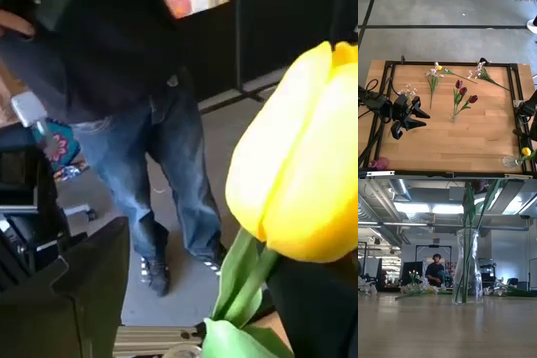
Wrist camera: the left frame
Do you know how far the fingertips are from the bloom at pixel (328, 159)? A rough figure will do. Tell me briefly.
About 2 in from the bloom at pixel (328, 159).

